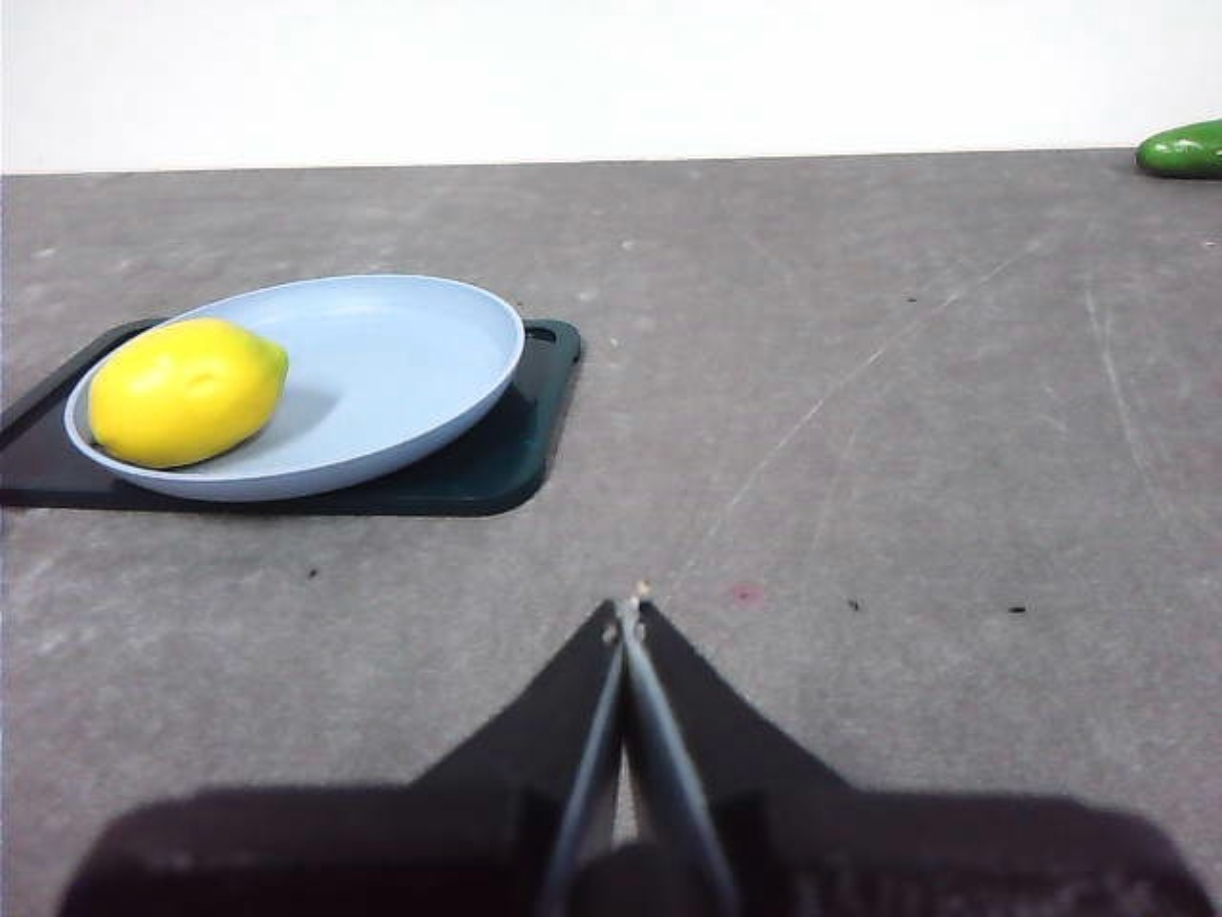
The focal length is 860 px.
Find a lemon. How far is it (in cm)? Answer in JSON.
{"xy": [193, 386], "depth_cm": 34.2}
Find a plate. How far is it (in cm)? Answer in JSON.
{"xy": [401, 358], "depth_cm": 43.6}
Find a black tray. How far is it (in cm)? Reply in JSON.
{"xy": [493, 467], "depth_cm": 36.6}
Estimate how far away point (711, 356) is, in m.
0.45
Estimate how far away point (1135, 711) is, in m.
0.25
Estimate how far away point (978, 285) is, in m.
0.50
